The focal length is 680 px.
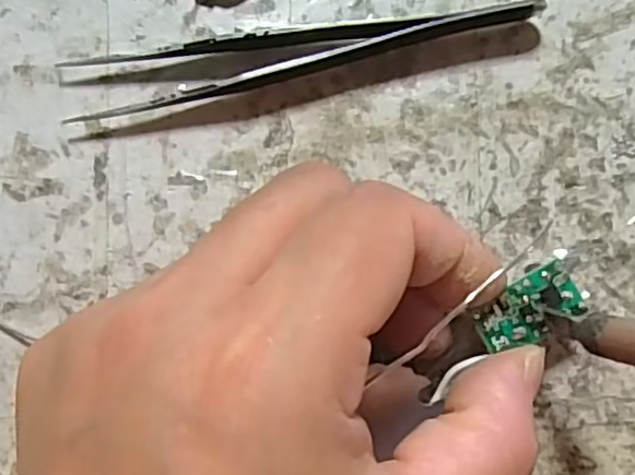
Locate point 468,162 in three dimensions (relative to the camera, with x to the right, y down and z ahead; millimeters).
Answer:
(37, -18, 167)

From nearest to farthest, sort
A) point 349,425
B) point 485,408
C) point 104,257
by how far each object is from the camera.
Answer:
point 349,425 < point 485,408 < point 104,257

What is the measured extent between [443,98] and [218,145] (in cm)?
5.6

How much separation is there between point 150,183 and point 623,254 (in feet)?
0.378

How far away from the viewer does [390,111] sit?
0.548ft

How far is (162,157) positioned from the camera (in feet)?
0.547

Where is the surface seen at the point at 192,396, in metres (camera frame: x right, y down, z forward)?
(-0.018, 0.023, 0.100)

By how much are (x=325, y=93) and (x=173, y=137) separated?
0.039m

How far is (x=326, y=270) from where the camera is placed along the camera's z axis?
113 millimetres

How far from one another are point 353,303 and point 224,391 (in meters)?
0.025

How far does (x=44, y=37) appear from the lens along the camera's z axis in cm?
16.8

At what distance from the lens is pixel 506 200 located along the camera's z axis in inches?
6.55

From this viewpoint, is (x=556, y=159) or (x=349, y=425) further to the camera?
(x=556, y=159)

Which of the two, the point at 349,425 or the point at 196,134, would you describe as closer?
the point at 349,425

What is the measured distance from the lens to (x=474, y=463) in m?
0.127

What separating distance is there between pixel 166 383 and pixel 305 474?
2.4 centimetres

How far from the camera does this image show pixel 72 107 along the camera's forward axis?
6.58 inches

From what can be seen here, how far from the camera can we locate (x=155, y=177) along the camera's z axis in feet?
0.546

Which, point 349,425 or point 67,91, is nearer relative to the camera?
point 349,425

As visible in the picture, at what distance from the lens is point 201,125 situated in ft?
0.551

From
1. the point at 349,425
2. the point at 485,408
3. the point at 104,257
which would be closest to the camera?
the point at 349,425

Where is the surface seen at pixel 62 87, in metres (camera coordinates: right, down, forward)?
(-0.064, -0.037, 0.167)
